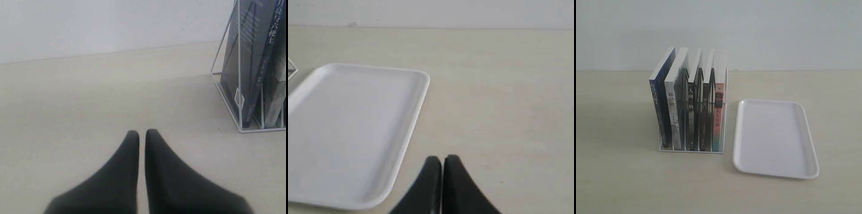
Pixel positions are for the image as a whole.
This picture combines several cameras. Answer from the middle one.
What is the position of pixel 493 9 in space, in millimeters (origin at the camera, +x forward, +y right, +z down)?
(626, 132, -207)

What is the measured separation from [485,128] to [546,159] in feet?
0.278

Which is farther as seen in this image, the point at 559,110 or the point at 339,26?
the point at 339,26

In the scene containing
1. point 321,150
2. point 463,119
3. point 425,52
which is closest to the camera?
point 321,150

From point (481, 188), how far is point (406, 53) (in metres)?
0.332

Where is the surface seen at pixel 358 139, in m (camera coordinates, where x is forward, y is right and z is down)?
(0.381, -0.090, 0.040)

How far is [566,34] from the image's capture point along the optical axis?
0.621m

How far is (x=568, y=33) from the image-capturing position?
0.627m

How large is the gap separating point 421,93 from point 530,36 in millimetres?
309

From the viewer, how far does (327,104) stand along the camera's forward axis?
0.440 m

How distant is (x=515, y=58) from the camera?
1.778 feet

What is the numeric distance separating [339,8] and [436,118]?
39.1 centimetres

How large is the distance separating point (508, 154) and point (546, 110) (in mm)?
108

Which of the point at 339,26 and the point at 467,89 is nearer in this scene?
the point at 467,89

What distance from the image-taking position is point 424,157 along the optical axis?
35.2cm

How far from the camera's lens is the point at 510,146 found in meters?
0.363

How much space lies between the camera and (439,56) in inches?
21.97

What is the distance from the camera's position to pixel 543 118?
0.403m

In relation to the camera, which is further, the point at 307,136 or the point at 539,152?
the point at 307,136

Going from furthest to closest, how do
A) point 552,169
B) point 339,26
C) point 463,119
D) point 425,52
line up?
point 339,26
point 425,52
point 463,119
point 552,169

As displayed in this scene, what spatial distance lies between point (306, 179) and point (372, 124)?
10.4 centimetres

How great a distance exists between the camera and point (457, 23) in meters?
0.653

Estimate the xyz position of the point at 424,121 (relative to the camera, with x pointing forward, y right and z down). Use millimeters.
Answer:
(405, -9, 19)
